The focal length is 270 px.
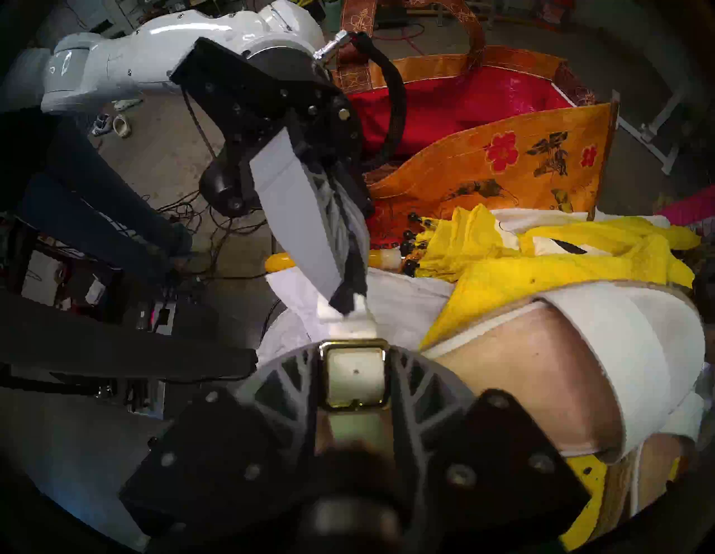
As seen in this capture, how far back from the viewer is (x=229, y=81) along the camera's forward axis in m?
0.109

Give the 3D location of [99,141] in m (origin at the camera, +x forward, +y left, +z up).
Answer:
(1.782, 2.093, 1.043)

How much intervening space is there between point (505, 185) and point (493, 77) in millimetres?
214

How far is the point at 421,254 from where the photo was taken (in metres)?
0.239

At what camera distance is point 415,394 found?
84mm

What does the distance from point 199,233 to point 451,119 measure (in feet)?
4.261

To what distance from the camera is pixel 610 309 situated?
0.345ft

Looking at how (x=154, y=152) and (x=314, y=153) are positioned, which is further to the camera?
(x=154, y=152)

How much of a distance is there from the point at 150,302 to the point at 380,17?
2320 millimetres

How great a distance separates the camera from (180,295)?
1.124m

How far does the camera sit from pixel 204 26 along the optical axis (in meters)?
0.178

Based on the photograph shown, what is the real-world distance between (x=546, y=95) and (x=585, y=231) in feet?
0.652

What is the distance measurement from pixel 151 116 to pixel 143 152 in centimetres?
40.4

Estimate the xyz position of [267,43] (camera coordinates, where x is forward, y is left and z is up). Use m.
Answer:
(0.164, 0.060, 0.155)

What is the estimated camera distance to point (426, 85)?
322 mm

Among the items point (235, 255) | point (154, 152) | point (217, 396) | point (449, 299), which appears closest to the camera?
point (217, 396)

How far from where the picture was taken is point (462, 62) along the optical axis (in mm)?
305

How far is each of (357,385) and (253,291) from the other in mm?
1131

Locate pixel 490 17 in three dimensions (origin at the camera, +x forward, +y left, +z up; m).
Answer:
(1.660, -1.033, 1.919)

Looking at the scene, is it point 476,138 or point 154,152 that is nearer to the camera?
point 476,138

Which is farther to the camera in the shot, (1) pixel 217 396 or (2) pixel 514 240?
(2) pixel 514 240

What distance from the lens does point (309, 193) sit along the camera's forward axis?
0.344 ft

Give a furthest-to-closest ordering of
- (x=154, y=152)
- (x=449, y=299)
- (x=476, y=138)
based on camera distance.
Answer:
(x=154, y=152) > (x=476, y=138) > (x=449, y=299)
